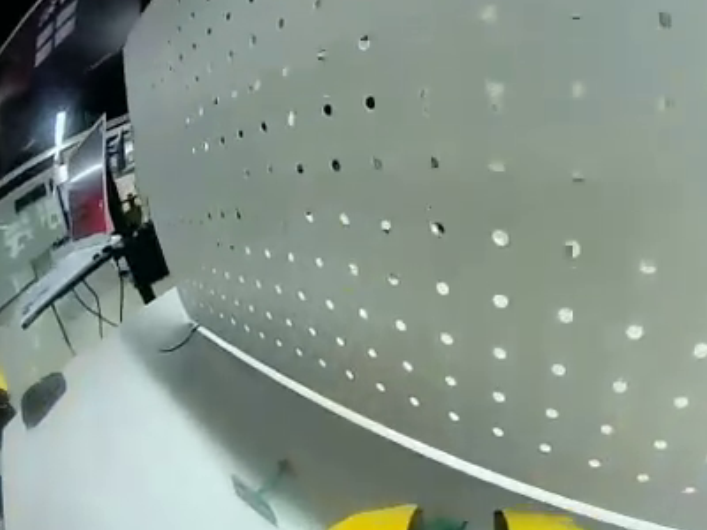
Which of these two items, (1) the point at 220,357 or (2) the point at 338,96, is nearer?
(2) the point at 338,96

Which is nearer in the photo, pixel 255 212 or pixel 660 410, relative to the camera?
pixel 660 410

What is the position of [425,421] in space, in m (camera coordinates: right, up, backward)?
(0.039, -0.089, -0.198)

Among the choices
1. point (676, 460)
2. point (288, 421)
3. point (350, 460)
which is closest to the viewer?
point (676, 460)

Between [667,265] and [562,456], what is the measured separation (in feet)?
0.357

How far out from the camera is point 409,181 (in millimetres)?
140

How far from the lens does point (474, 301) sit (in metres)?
0.140

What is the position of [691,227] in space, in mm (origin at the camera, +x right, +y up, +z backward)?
(92, 16, -73)

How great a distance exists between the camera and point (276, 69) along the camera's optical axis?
0.544ft

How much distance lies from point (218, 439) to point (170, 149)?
0.243 metres

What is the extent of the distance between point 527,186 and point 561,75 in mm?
38

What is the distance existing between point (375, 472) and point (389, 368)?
7.5 centimetres

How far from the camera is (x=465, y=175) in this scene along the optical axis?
12.2cm

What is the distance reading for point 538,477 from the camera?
155mm

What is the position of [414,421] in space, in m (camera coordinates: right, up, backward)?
(0.034, -0.092, -0.205)

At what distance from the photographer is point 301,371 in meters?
0.279

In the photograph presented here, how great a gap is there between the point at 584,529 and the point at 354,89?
241 mm

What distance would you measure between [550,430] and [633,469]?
0.045 metres

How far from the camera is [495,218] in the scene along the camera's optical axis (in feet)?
0.395

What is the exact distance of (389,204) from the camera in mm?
151

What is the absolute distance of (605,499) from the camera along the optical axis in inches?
5.03

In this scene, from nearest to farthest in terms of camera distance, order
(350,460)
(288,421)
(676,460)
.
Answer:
(676,460)
(350,460)
(288,421)

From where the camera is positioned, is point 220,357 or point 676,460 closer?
point 676,460
